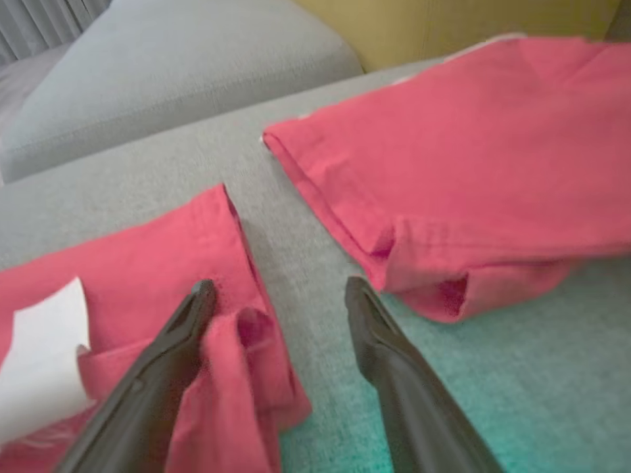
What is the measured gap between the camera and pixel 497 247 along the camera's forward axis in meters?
0.104

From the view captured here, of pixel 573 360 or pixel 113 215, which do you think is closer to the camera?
pixel 573 360

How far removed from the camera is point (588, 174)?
0.366 ft

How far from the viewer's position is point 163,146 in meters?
0.238

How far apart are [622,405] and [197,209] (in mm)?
155

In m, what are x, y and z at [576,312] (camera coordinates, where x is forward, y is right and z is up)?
(0.113, 0.086, -0.025)

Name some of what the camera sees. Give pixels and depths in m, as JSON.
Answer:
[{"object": "folded red cloth", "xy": [478, 150], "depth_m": 0.129}]

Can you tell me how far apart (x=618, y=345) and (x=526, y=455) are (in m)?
0.048

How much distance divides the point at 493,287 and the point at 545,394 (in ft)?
0.110

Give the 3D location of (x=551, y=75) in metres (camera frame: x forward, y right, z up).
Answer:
(0.181, 0.119, 0.082)

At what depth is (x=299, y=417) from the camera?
0.287 feet

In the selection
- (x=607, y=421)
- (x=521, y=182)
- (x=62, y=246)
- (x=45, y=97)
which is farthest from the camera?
(x=45, y=97)

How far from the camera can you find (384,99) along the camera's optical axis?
0.171 m

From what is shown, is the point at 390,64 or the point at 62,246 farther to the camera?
the point at 390,64

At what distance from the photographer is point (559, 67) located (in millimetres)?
182

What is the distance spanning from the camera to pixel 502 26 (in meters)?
0.417

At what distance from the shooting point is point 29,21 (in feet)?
8.050

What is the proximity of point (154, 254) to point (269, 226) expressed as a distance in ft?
0.172
